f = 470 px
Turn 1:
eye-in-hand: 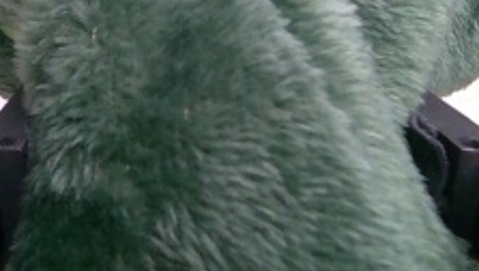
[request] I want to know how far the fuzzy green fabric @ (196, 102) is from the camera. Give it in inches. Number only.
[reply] 2.4
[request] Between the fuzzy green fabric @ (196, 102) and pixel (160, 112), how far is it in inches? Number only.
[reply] 0.2
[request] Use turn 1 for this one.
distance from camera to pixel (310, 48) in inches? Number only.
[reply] 2.5
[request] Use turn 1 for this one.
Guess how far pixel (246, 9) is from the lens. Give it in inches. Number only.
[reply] 2.5
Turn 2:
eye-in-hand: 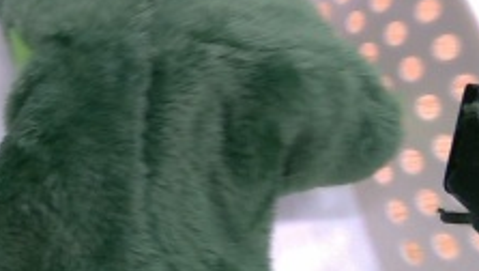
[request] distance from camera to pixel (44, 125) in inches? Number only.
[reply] 4.3
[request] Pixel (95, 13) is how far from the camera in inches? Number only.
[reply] 4.7
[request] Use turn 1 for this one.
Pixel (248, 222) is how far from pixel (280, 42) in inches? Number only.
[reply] 0.9
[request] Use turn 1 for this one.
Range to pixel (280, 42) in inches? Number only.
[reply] 2.4
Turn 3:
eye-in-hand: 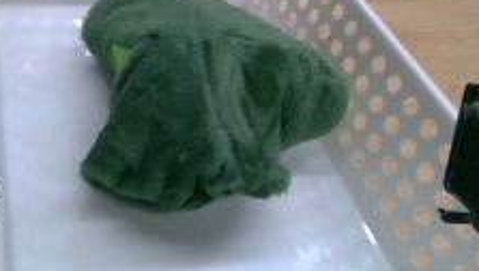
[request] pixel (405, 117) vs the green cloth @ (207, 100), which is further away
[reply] pixel (405, 117)
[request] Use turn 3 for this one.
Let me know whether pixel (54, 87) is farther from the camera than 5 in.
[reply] Yes
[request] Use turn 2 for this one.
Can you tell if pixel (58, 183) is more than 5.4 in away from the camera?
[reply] No
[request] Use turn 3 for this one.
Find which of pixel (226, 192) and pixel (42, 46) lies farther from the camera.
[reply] pixel (42, 46)
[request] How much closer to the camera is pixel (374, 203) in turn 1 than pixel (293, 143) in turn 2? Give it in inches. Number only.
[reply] 3.1
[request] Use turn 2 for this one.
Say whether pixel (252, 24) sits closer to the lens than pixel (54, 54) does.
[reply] No
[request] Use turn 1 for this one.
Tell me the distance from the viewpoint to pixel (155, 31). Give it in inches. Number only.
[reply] 2.4
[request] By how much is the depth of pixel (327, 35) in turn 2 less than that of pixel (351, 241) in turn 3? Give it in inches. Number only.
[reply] 4.7
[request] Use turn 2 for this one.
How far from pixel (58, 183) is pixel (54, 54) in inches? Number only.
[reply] 1.3
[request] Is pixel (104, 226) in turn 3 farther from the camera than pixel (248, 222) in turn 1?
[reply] Yes
